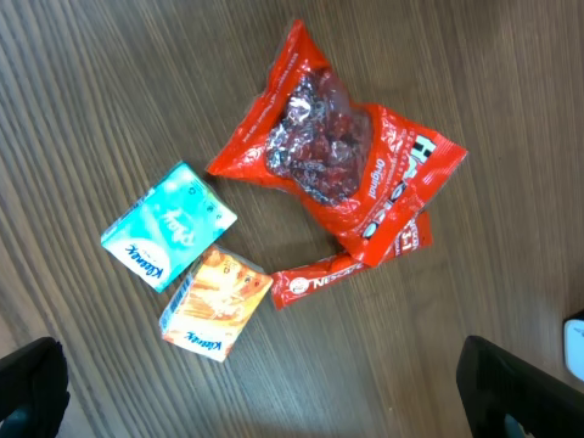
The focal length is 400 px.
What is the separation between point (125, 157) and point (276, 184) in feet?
0.33

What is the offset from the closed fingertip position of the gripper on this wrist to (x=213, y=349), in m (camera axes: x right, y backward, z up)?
(-0.048, -0.184, -0.060)

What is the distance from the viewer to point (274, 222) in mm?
303

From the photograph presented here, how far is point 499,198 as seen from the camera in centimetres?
38.5

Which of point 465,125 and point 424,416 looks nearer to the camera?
point 465,125

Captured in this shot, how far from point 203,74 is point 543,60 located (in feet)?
0.99

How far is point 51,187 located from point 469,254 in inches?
14.09

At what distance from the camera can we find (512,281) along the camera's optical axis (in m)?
0.42

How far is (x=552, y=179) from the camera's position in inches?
15.95

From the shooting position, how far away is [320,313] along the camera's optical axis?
1.118ft

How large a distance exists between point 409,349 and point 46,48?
0.38m

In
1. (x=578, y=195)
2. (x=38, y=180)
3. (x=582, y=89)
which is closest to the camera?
(x=38, y=180)

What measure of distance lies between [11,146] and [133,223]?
0.281 feet

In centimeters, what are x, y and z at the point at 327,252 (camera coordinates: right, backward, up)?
(2.9, -32.8, -2.7)

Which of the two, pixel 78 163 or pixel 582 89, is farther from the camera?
pixel 582 89

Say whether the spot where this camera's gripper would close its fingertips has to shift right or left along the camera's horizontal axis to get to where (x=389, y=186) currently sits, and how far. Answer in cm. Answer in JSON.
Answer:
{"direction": "right", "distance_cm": 7.8}

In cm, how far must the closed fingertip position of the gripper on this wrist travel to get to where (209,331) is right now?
19.1

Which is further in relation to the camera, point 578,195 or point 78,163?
point 578,195

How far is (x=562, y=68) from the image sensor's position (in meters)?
0.37

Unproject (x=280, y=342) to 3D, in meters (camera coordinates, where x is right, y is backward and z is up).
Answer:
(-0.010, -0.333, -0.104)

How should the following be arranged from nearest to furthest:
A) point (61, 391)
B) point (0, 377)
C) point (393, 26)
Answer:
point (0, 377), point (61, 391), point (393, 26)

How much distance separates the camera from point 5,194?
0.753 feet

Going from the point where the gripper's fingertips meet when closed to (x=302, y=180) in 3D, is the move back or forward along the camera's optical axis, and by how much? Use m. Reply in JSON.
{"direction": "forward", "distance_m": 0.163}

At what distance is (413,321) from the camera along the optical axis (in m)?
0.38

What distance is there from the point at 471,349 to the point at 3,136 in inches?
10.29

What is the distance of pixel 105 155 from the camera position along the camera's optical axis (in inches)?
9.68

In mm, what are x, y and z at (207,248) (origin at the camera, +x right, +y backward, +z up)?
(-60, -276, -21)
